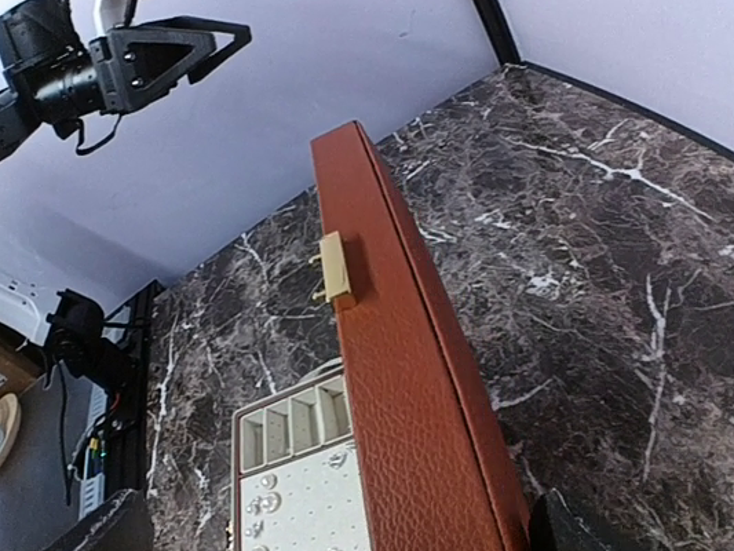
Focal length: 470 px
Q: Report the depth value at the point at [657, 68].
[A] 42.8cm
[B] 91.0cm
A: A
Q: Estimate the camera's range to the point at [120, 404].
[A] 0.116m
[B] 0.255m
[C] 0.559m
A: C
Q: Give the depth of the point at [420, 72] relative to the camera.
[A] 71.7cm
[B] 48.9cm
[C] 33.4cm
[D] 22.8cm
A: A
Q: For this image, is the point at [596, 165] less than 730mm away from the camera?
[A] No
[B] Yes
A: B
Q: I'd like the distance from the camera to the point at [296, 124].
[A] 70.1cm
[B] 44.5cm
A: A
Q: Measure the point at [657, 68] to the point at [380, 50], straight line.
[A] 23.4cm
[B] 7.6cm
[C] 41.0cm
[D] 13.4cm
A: C
